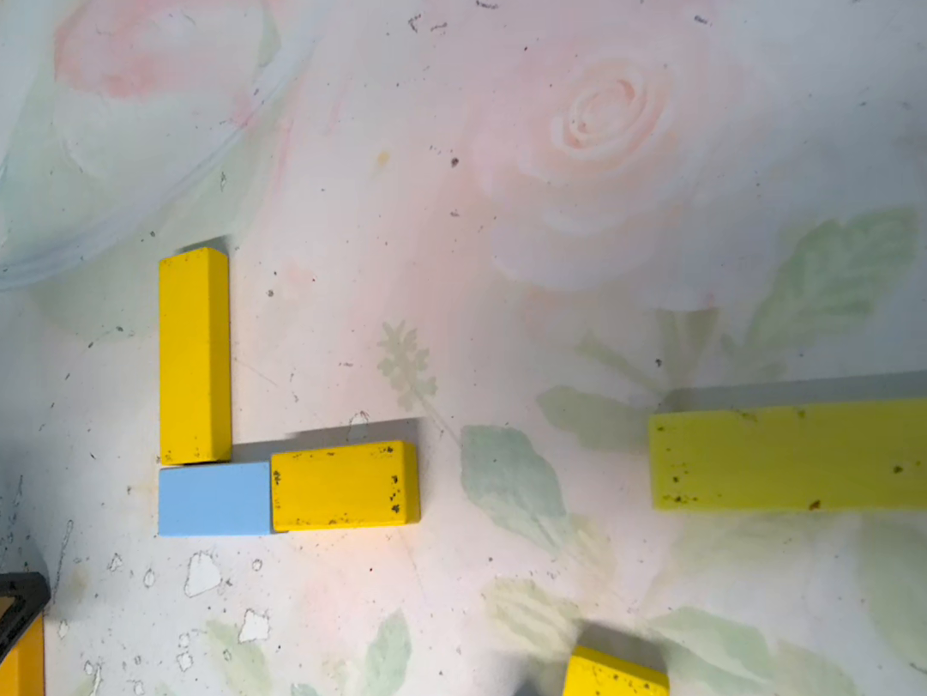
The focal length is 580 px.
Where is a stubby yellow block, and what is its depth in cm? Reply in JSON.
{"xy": [195, 357], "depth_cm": 25.8}
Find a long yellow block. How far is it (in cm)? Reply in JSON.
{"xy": [916, 453], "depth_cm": 15.7}
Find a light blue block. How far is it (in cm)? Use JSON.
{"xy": [213, 496], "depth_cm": 24.9}
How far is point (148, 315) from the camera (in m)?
0.293
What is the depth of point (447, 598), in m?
0.219
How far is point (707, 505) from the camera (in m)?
0.176
